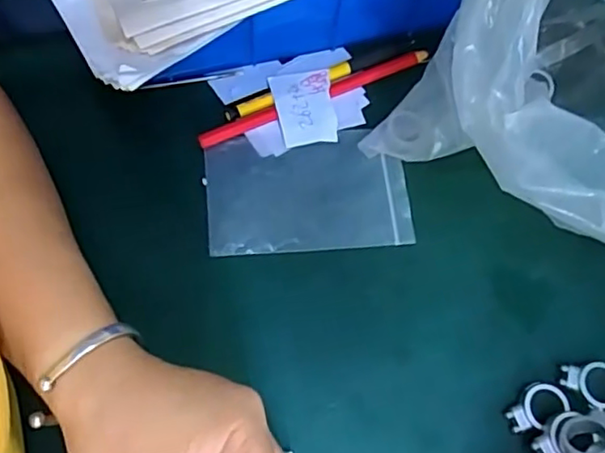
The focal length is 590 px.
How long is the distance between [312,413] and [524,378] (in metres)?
0.123

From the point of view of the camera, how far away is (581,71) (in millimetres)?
389

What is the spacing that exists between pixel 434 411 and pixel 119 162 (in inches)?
9.50

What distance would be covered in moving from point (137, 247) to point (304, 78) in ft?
0.502

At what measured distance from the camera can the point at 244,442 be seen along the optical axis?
231mm

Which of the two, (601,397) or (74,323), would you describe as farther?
(601,397)

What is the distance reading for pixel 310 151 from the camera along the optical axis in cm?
38.0

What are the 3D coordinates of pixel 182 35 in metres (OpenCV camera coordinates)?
(-0.057, -0.091, 0.282)

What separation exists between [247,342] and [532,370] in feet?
0.541

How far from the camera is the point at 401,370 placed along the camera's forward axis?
34.0 cm

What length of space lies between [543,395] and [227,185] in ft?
0.722

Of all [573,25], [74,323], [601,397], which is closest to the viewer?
[74,323]

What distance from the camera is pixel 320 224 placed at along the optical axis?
1.203ft

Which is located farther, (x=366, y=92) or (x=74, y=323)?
(x=366, y=92)

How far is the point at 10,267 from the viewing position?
0.261 m

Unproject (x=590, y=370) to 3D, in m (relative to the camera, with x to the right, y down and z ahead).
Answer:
(0.163, 0.082, 0.337)

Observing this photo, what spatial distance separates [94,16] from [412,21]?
0.209 metres

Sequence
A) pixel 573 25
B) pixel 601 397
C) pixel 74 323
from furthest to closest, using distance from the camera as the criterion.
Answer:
1. pixel 573 25
2. pixel 601 397
3. pixel 74 323

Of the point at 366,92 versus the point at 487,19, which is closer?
the point at 487,19

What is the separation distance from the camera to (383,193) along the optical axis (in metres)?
0.375

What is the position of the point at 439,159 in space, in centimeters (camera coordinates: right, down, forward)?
(8.3, -4.0, 35.8)

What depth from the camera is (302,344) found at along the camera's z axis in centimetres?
34.2

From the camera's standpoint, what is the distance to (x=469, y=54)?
271 millimetres
